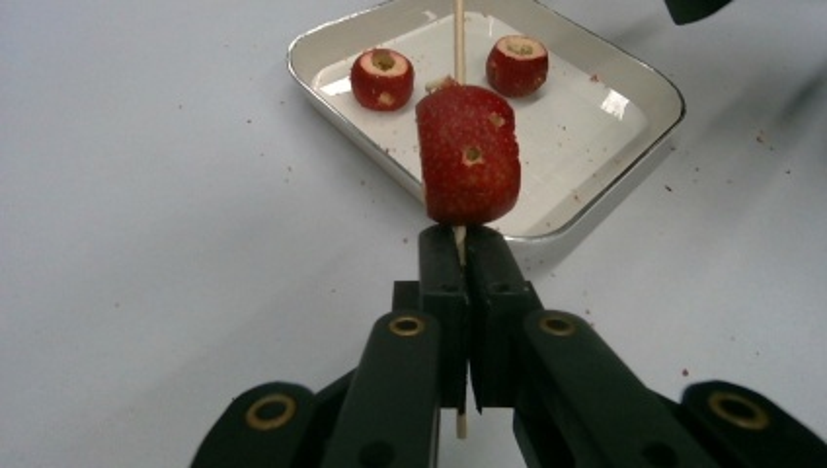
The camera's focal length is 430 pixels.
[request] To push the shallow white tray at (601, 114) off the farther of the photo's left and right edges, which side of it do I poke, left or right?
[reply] Right.
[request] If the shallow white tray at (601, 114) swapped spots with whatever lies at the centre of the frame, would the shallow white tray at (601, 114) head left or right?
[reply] Left.
